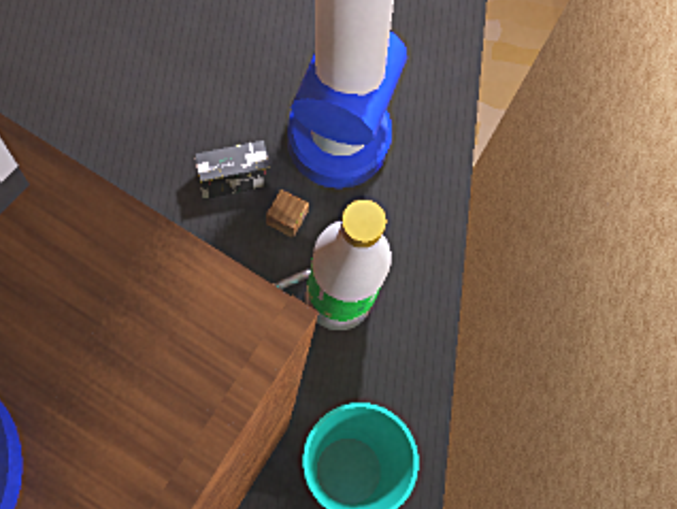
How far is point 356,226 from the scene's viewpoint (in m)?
0.702

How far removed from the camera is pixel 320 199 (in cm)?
95.0

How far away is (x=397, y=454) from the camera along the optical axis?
827 mm

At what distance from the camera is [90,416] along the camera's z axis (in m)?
0.426

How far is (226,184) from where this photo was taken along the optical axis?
91.5 cm

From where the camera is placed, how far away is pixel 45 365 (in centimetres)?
43.0

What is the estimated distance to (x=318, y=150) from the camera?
0.925 meters

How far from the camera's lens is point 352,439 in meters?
0.889
